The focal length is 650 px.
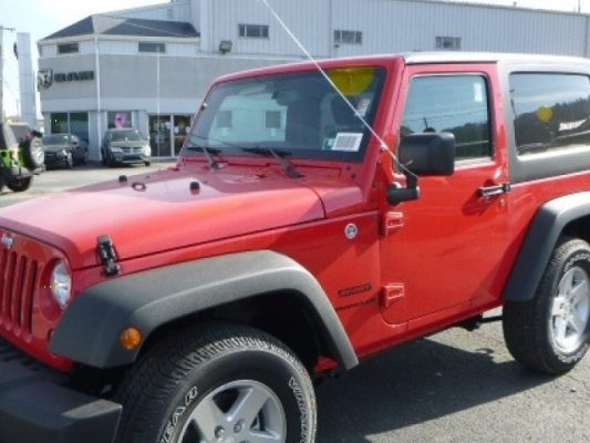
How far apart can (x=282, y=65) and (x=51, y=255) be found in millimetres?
1967

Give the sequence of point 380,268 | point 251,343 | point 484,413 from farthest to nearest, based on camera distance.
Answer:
point 484,413 → point 380,268 → point 251,343

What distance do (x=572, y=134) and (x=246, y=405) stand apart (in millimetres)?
3007

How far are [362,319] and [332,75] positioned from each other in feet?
4.35

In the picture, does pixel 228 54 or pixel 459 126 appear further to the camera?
pixel 228 54

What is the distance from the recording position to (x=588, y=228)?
466cm

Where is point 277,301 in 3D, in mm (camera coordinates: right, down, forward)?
(-81, 363, 2932)

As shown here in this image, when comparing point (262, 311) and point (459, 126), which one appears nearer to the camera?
point (262, 311)

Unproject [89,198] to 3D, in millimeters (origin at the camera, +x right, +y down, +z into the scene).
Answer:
(-1017, -112, 3170)

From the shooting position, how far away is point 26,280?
269 centimetres

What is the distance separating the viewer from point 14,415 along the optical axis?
2256 mm

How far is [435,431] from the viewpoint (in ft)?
11.8

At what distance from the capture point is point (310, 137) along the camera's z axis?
3457 millimetres

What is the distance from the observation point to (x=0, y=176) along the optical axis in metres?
16.3

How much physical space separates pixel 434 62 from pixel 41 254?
2224mm

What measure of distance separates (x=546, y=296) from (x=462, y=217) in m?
0.92

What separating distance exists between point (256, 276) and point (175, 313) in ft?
1.23

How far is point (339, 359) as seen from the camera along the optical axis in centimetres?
291

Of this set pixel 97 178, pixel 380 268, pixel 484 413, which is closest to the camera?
pixel 380 268

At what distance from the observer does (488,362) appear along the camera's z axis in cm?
460

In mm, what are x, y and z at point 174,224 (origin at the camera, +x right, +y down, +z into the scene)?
(-490, 11, 2615)

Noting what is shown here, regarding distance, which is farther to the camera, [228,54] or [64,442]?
[228,54]

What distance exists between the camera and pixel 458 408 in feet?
12.7
